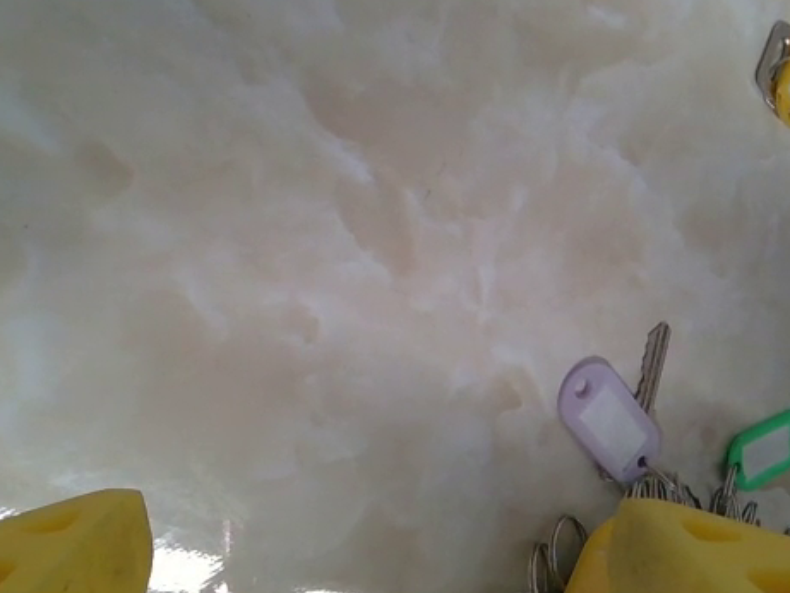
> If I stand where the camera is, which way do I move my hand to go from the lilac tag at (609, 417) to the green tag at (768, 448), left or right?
Right
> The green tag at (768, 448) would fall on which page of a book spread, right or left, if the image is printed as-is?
Right
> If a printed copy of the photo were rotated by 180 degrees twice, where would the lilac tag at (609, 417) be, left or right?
Right
